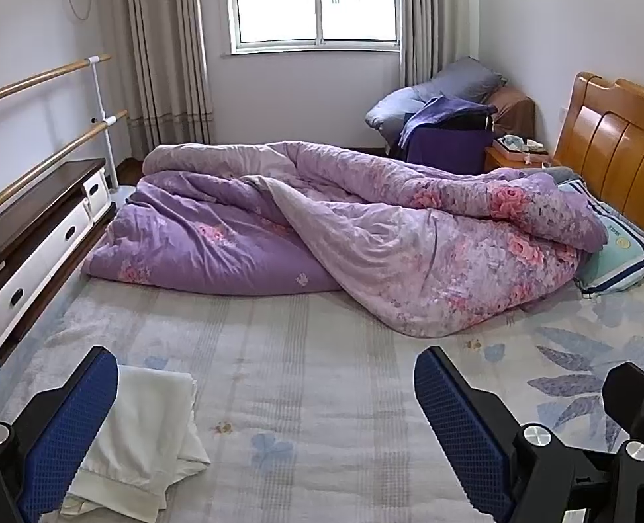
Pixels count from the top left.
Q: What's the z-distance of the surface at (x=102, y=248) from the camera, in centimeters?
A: Roughly 115.9 centimetres.
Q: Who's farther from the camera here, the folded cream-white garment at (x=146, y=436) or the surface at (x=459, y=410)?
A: Farther: the folded cream-white garment at (x=146, y=436)
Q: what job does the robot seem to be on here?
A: It looks like bedroom tidying, probably handling the folded cloth or the bedding, though the gripper isn't holding anything visible yet.
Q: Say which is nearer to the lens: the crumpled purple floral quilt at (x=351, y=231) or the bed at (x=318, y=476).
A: The nearer one is the bed.
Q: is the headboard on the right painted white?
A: No, the headboard is a glossy orange-brown wood.
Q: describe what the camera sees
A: A bedroom with a bunched-up floral quilt and a folded pale cloth on a bed, a window with curtains behind, and two dark gripper fingers in the foreground.
